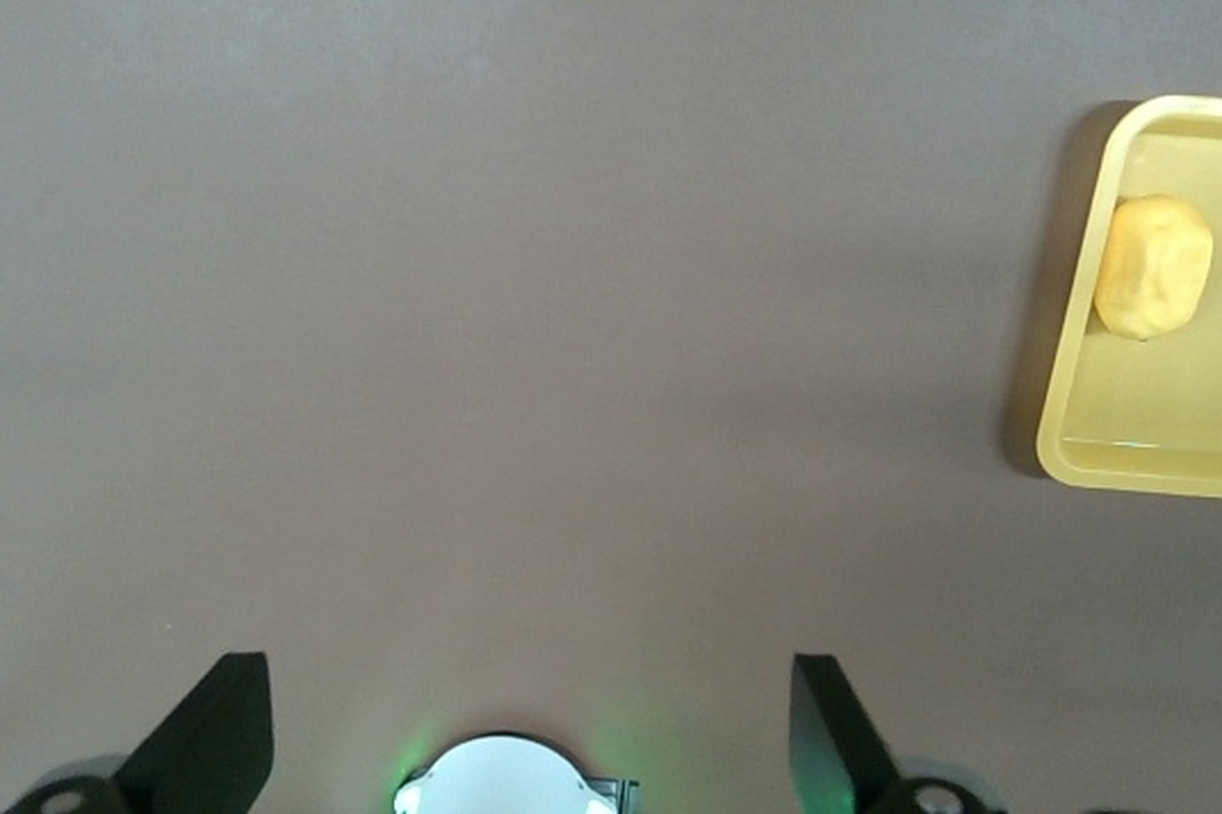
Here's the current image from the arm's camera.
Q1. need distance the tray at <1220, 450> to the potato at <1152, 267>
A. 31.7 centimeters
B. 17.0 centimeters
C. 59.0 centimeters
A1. B. 17.0 centimeters

